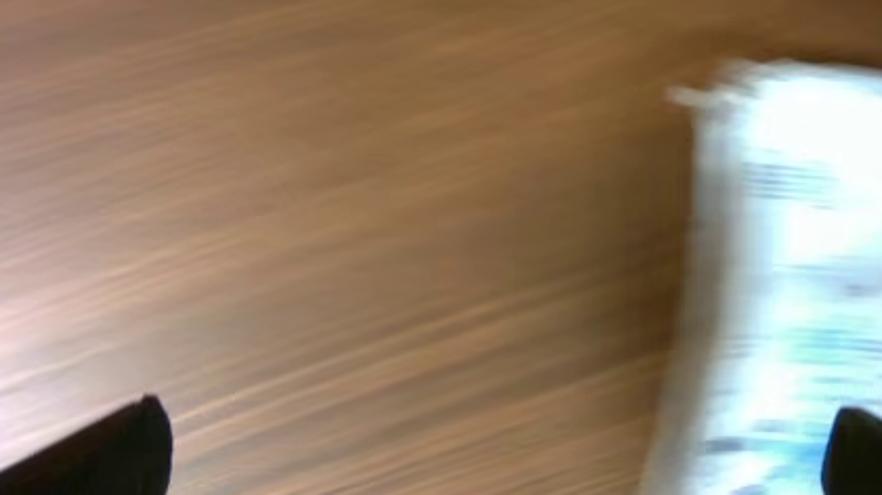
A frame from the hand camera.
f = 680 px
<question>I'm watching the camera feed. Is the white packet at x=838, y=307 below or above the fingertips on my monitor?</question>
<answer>above</answer>
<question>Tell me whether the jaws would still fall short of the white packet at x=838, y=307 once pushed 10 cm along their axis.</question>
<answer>no</answer>
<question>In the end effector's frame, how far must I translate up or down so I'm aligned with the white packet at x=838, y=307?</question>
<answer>down 2.6 cm</answer>
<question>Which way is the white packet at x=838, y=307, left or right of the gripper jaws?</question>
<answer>right</answer>
